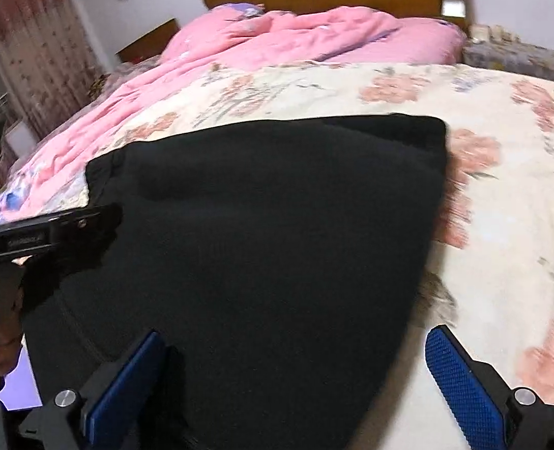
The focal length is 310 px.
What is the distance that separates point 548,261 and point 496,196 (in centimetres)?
6.3

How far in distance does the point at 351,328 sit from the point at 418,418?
0.06 metres

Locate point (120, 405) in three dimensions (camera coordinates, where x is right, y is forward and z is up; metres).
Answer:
(-0.046, 0.070, -0.050)

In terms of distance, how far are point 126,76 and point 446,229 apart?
3571 mm

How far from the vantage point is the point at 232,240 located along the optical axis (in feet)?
0.50

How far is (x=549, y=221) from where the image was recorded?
0.15 metres

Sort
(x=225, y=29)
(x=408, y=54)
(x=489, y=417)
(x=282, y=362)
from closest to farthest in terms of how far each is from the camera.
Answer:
(x=489, y=417) → (x=282, y=362) → (x=408, y=54) → (x=225, y=29)

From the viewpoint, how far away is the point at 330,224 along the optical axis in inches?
5.90

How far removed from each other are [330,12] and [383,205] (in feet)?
4.87

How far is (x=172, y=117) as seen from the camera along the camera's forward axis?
1.847 feet

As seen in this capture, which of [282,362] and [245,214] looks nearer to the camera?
[282,362]

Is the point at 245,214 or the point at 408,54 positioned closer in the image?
the point at 245,214

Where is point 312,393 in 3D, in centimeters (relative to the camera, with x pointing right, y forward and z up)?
(1.2, 9.9, -6.0)

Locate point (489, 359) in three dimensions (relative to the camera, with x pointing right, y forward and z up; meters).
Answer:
(0.100, 0.114, -0.063)

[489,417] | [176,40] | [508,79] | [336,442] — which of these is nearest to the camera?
[489,417]

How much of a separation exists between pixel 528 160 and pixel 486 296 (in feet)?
0.46

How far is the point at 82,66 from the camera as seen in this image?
3.31 metres

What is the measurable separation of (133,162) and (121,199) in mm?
41

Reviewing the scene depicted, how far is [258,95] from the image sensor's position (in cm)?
46.7

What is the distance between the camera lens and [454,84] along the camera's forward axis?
1.017 feet

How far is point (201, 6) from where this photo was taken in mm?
2110

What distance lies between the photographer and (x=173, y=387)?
0.10 m

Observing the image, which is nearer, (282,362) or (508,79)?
(282,362)
